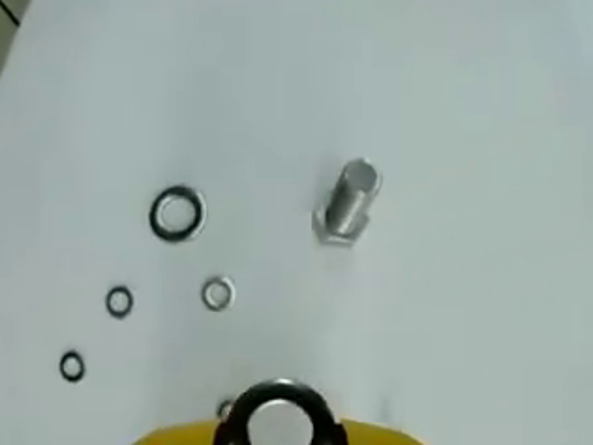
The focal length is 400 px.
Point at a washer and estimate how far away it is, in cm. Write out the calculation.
Position in the image: (179, 194)
Opposite edges: (177, 184), (177, 241)
Size in pixels = 241 - 184 = 57 px
Physical size: about 3.6 cm
Distance from the camera = focal length * physical size / size in pixels = 400 * 3.6 / 57 = 25.3 cm
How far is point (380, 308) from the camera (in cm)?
22.4
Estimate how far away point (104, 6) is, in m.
0.285
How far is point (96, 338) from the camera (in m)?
0.221
